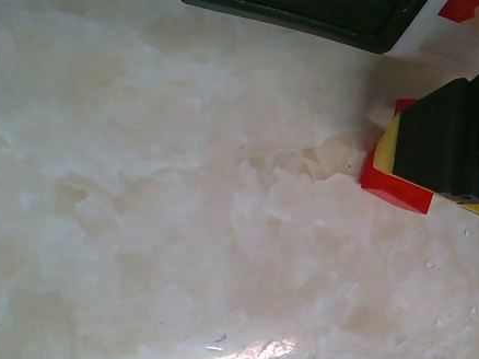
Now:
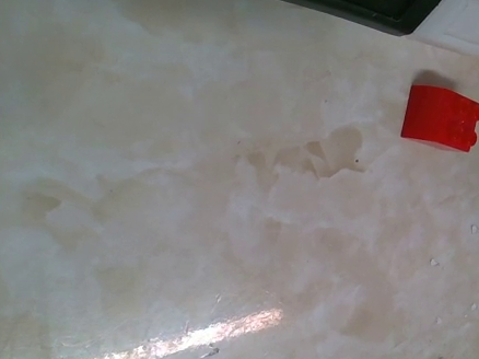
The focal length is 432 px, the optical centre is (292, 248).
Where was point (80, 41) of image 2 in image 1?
[107, 60]
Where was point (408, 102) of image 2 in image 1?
[394, 114]
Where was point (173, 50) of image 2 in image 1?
[183, 69]
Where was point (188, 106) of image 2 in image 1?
[197, 115]
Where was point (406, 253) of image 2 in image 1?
[401, 254]
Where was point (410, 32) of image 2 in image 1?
[388, 50]
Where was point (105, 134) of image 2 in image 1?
[126, 137]
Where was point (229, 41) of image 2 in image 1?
[231, 60]
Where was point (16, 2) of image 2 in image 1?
[58, 31]
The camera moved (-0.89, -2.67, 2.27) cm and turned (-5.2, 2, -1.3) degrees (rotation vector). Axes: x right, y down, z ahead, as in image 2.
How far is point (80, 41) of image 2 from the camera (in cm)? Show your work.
In image 1: (107, 60)
Lens distortion: small
Without the rotation = (107, 60) rotated by (5.2, -2, 1.3) degrees = (85, 3)
Disparity in y = 3 - 41 = -38 px
Pixels from centre = 3 - 248 = -245 px
Depth = (focal length * move down - pixels from centre * move ahead) / disparity = (432 * (-2.67) - (-245) * 2.27) / (-38) = (-1153.44 - (-556.15)) / (-38) = -597.29 / (-38) = 15.7 cm
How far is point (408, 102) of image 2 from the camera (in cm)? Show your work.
In image 1: (394, 114)
Lens distortion: small
Without the rotation = (394, 114) rotated by (5.2, -2, 1.3) degrees = (385, 73)
Disparity in y = 73 - 102 = -29 px
Pixels from centre = 73 - 248 = -175 px
Depth = (focal length * move down - pixels from centre * move ahead) / disparity = (432 * (-2.67) - (-175) * 2.27) / (-29) = (-1153.44 - (-397.25)) / (-29) = -756.19 / (-29) = 26.1 cm
